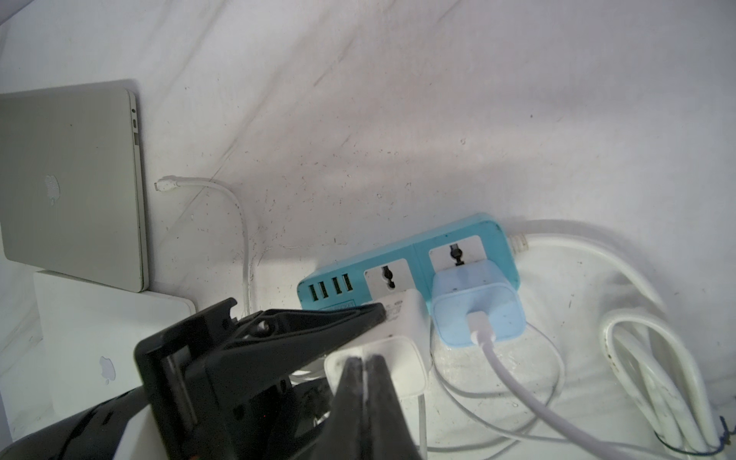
### Give an estimate of the distance between the surface at column 594, row 79 and the surface at column 229, row 135. I need it in metres.
0.290 metres

### how far apart the surface at column 160, row 434 and the surface at column 421, row 211
I need it in metres.
0.188 metres

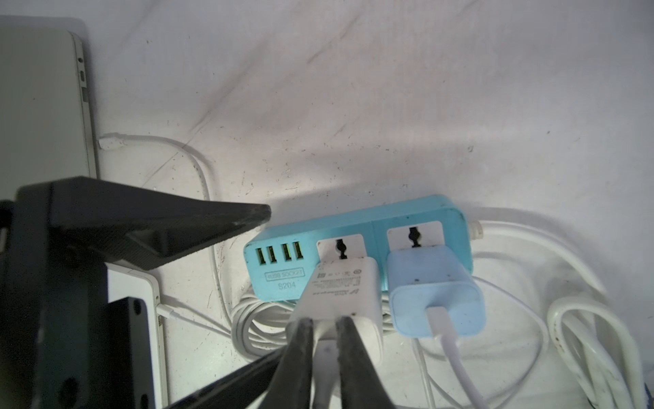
### Give an estimate of the distance between the surface at column 572, row 196 and the surface at column 427, row 328. I need it in metres.
0.130 metres

### how far apart the surface at column 519, row 294 and the surface at column 350, row 157
I need it in metres.
0.157 metres

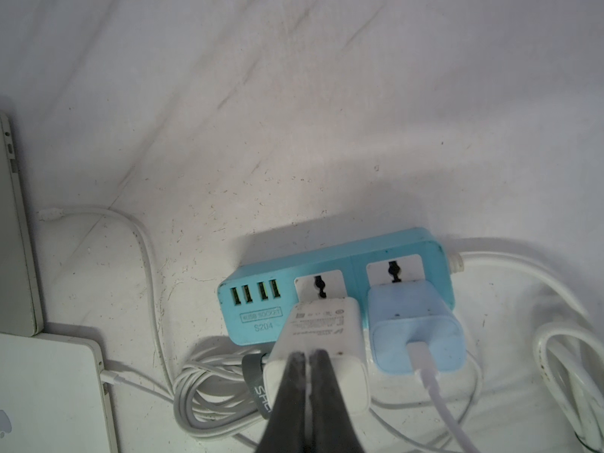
### Give an estimate of the distance between the surface at column 150, row 186 and the surface at column 284, row 73. I need it in metres.
0.145 metres

### how far apart the surface at column 70, row 75 and the surface at column 351, row 101
I need it in metres.
0.247 metres

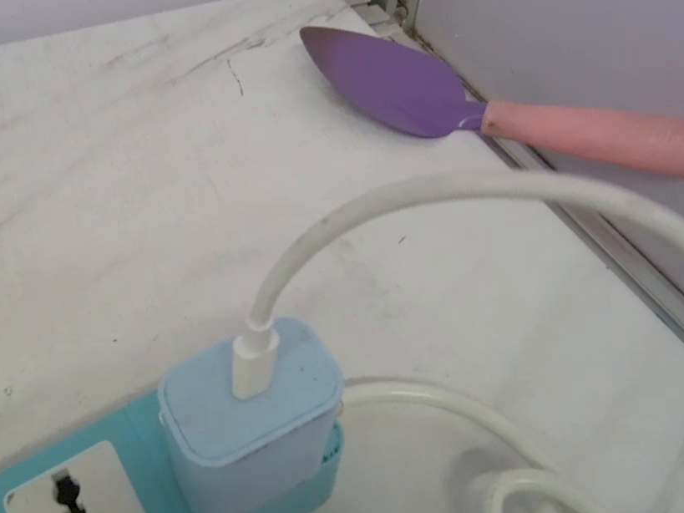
### Give an estimate of the distance between the surface at column 443, row 442 and the surface at column 558, row 431. I need it in metres.
0.044 metres

### how far apart the surface at column 644, row 109 and the surface at column 392, row 277
I need it in metres.
0.171 metres

